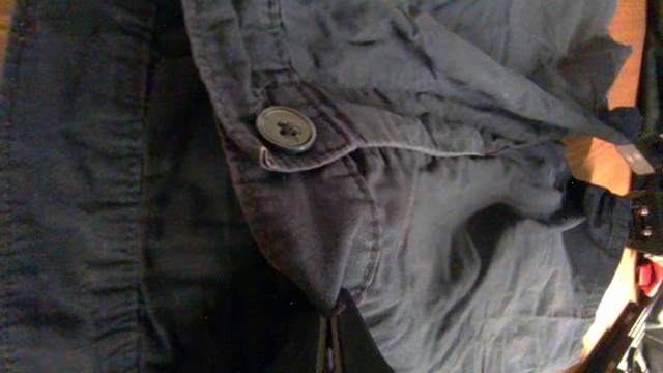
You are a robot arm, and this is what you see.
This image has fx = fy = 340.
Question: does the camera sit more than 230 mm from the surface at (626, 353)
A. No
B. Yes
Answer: B

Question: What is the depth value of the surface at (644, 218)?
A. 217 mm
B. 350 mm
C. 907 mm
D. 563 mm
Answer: B

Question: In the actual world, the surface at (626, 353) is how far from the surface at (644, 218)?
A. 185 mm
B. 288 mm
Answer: B

